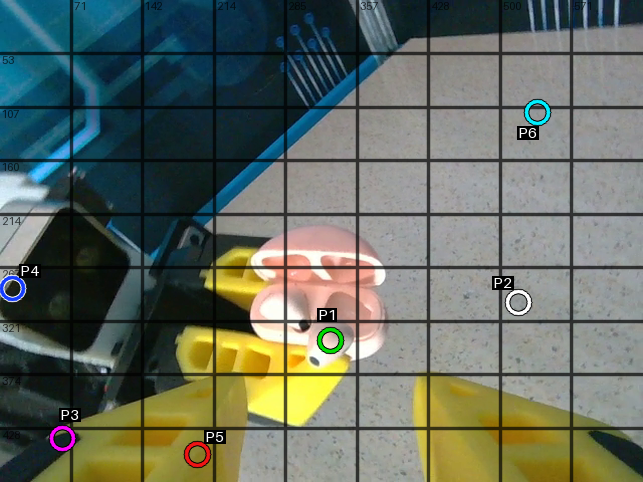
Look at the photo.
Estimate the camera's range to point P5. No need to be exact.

~61 mm

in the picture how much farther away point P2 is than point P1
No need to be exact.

~202 mm

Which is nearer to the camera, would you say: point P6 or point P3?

point P3

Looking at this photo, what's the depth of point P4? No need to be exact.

~111 mm

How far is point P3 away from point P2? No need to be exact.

~333 mm

